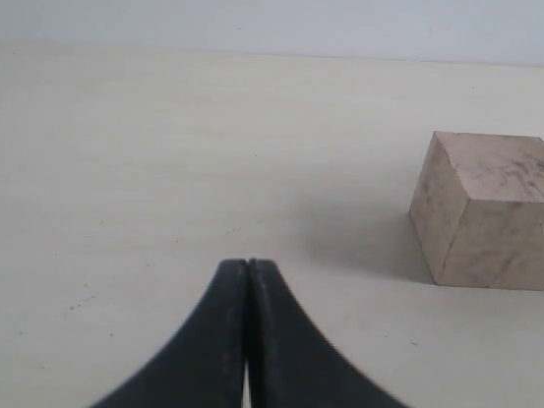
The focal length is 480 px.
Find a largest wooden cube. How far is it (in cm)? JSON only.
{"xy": [490, 211], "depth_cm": 29.3}
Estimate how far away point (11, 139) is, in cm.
47.5
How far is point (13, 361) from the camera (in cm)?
28.6
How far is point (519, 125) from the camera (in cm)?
52.6
